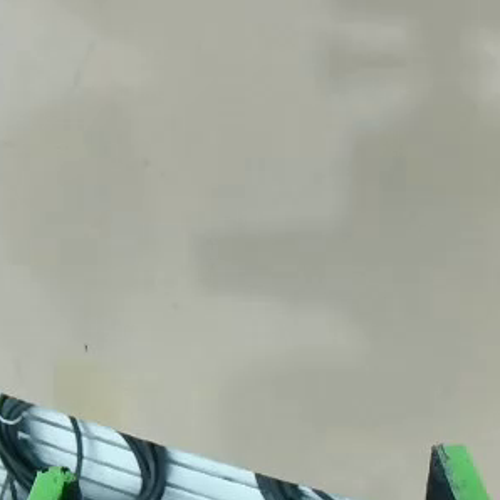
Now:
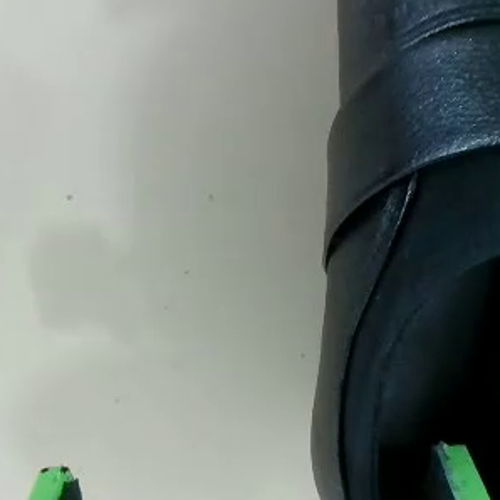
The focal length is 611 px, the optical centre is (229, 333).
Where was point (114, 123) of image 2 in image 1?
out of view
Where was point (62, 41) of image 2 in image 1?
out of view
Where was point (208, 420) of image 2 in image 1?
out of view
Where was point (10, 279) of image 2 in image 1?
out of view
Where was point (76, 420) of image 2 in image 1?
out of view
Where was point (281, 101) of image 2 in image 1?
out of view
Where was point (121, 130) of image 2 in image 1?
out of view
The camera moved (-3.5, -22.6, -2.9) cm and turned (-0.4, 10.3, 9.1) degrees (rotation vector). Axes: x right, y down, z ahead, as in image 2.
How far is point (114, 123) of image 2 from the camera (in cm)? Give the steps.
In image 1: out of view, so can't triangulate
Estimated depth ≈ 17.9 cm
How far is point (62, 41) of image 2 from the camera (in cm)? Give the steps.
In image 1: out of view, so can't triangulate
Estimated depth ≈ 17.0 cm
